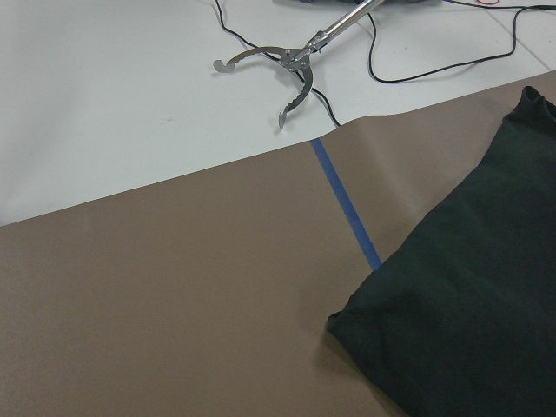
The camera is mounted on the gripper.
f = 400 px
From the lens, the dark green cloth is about 29.7 cm away.
